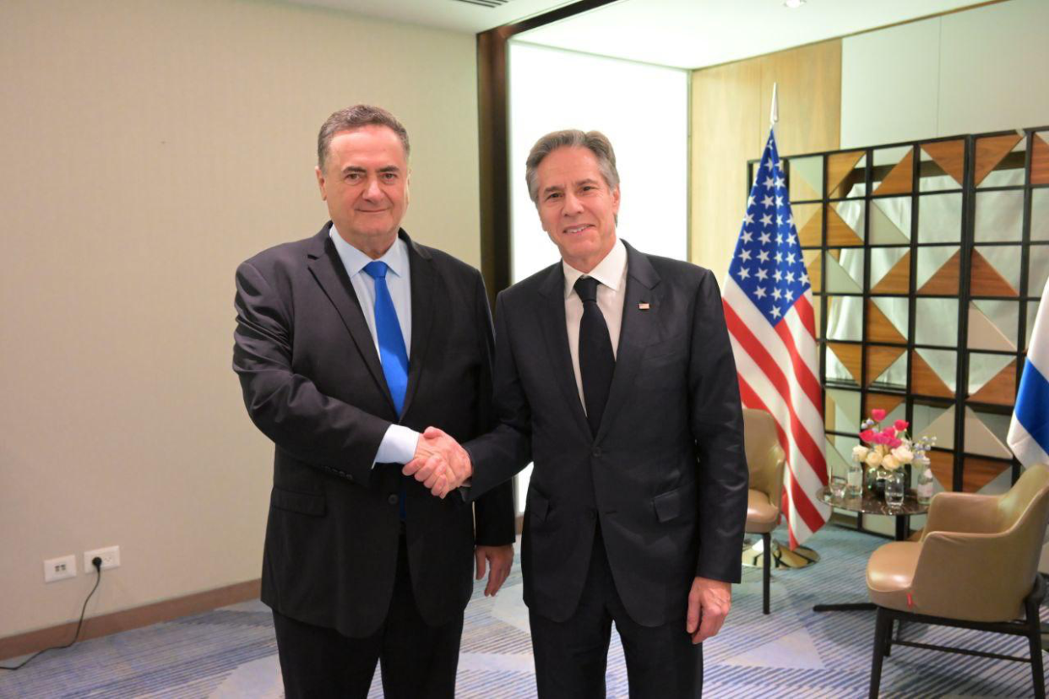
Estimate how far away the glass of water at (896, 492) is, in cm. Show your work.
Edge pixels: (894, 470), (894, 510)
Actual span: about 18.2 cm
Apparent span = 510 - 470 = 40 px
Focal length: about 840 px
Depth = focal length * actual span / apparent span = 840 * 18.2 / 40 = 382.2 cm
